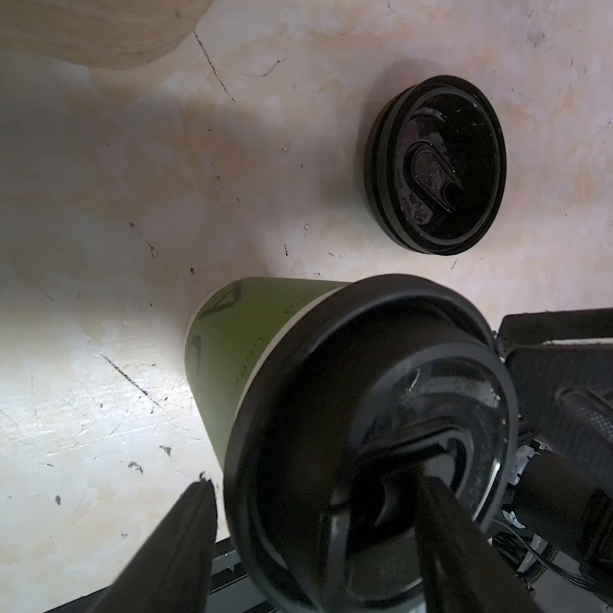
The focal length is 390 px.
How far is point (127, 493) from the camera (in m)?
0.184
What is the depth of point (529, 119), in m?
0.311
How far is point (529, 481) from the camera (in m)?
0.323
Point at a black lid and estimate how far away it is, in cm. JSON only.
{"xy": [380, 402], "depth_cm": 8.5}
